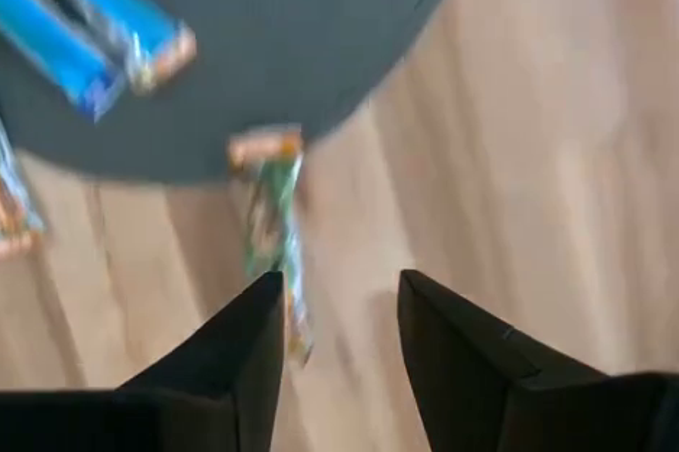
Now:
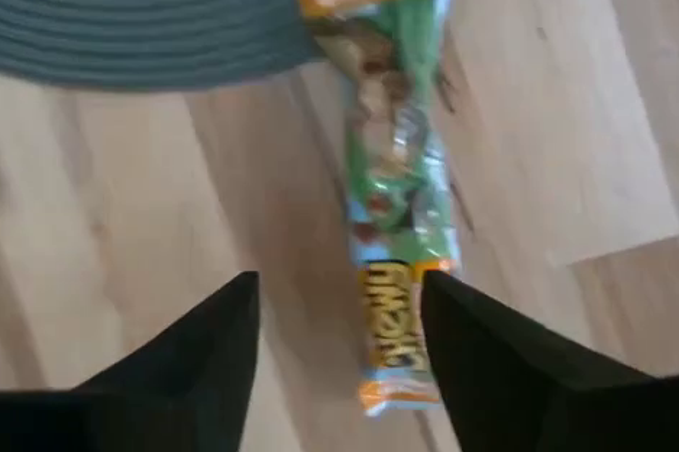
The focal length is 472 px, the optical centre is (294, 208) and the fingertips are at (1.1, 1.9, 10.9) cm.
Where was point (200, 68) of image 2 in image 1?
[172, 178]
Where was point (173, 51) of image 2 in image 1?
[157, 168]
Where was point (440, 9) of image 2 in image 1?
[296, 169]
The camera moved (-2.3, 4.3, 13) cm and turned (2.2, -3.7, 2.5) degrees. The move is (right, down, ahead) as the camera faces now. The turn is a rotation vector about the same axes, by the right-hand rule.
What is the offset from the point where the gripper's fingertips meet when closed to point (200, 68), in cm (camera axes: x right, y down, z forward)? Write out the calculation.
In image 1: (172, 178)
Lens distortion: small
Without the rotation = (172, 178) rotated by (-2.2, 3.7, -2.5) degrees = (203, 201)
Shift in y = 201 - 68 = 133 px
Pixels from centre = 201 - 208 = -7 px
Depth = (focal length · move down - pixels from centre · move ahead) / shift = (472 · 4.3 - (-7) · 13) / 133 = (2029.6 - (-91)) / 133 = 2120.6 / 133 = 15.9 cm
Right of the camera = (x - centre x) · depth / focal length = (200 - 294) · 15.9 / 472 = -3.2 cm
Down from the camera = (y - centre y) · depth / focal length = (68 - 208) · 15.9 / 472 = -4.7 cm
Offset = (right, down, depth) - fingertips = (-3.2, -4.7, 15.9) - (1.1, 1.9, 10.9) = (-4.3, -6.6, 5.0) cm
Would the fingertips close on that exact spot? no
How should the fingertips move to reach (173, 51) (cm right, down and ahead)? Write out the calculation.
In image 1: (157, 168)
Lens distortion: small
Without the rotation = (157, 168) rotated by (-2.2, 3.7, -2.5) degrees = (189, 192)
Shift in y = 192 - 51 = 141 px
Pixels from centre = 192 - 208 = -16 px
Depth = (focal length · move down - pixels from centre · move ahead) / shift = (472 · 4.3 - (-16) · 13) / 141 = (2029.6 - (-208)) / 141 = 2237.6 / 141 = 15.9 cm
Right of the camera = (x - centre x) · depth / focal length = (173 - 294) · 15.9 / 472 = -4.1 cm
Down from the camera = (y - centre y) · depth / focal length = (51 - 208) · 15.9 / 472 = -5.3 cm
Offset = (right, down, depth) - fingertips = (-4.1, -5.3, 15.9) - (1.1, 1.9, 10.9) = (-5.2, -7.2, 5.0) cm
Would the fingertips close on that exact spot? no
